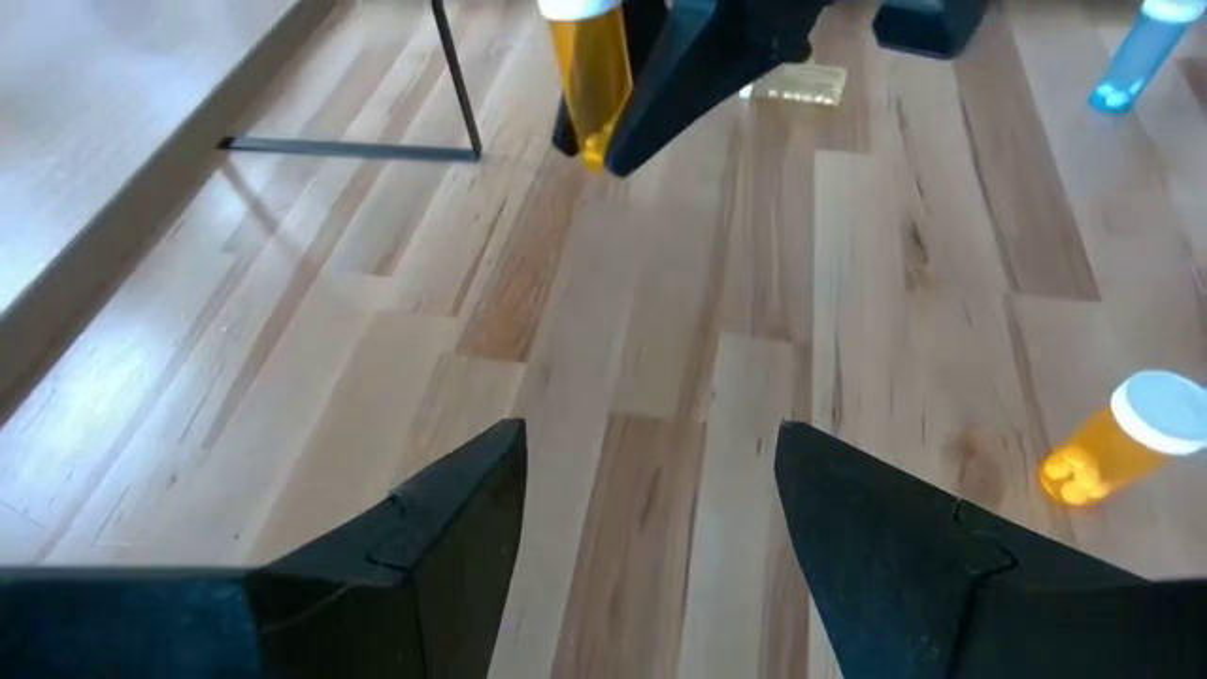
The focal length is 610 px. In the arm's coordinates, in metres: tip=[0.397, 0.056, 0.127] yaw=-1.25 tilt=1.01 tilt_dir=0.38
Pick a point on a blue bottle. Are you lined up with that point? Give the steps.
Blue bottle: at (1121, 78)
Where the gripper would land if it went straight down: (673, 633)
Error right in the image: about 0.277 m
Error up in the image: about 0.286 m
Image right, in the arm's axes = (cos(yaw), sin(yaw)) = (cos(-1.25), sin(-1.25)) = (0.315, -0.949)
Image up, in the arm's axes = (-sin(yaw), cos(yaw)) = (0.949, 0.315)
Move = error right * image right + error up * image up = 0.277 * (0.315, -0.949) + 0.286 * (0.949, 0.315) = (0.359, -0.173) m
New position = tip + move = (0.397, 0.056) + (0.359, -0.173) = (0.756, -0.117) m
Length of the move = sqrt(0.359^2 + (-0.173)^2) = 0.399 m
Lined up (within 0.02 m)? 0.399 >= 0.02, so no
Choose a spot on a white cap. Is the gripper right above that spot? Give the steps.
White cap: at (1158, 402)
Where the gripper would land if it went straight down: (673, 633)
Error right in the image: about 0.157 m
Error up in the image: about 0.050 m
Image right, in the arm's axes = (cos(yaw), sin(yaw)) = (cos(-1.25), sin(-1.25)) = (0.315, -0.949)
Image up, in the arm's axes = (-sin(yaw), cos(yaw)) = (0.949, 0.315)
Move = error right * image right + error up * image up = 0.157 * (0.315, -0.949) + 0.050 * (0.949, 0.315) = (0.097, -0.133) m
New position = tip + move = (0.397, 0.056) + (0.097, -0.133) = (0.494, -0.077) m
Length of the move = sqrt(0.097^2 + (-0.133)^2) = 0.165 m
Lined up (within 0.02 m)? 0.165 >= 0.02, so no
